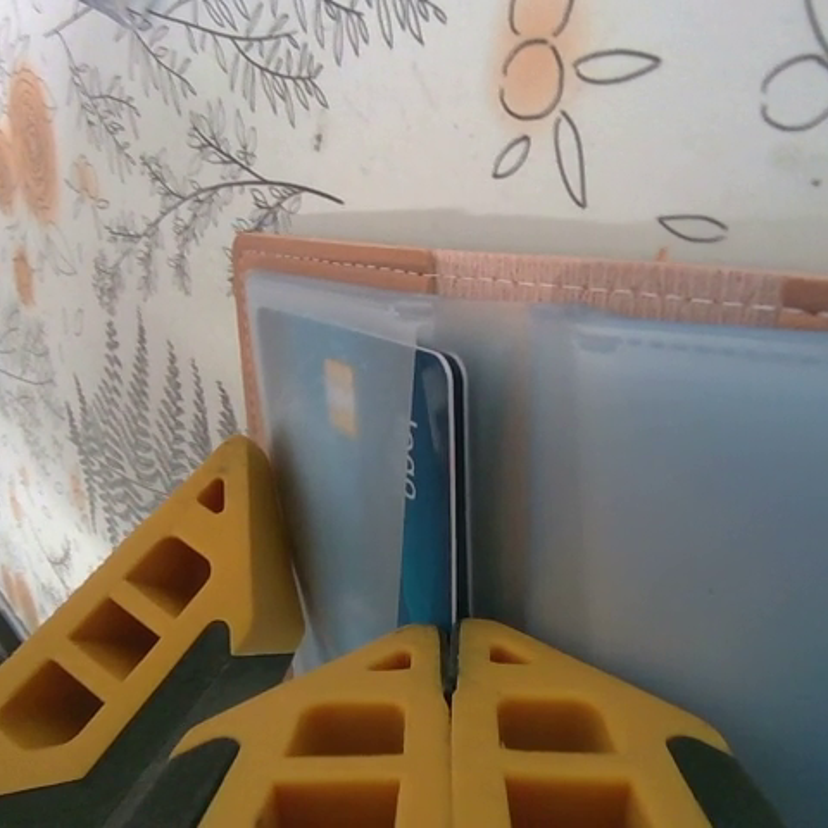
### Say whether the card holder at pixel (733, 508) is less than 9 cm from the pincer tips.
Yes.

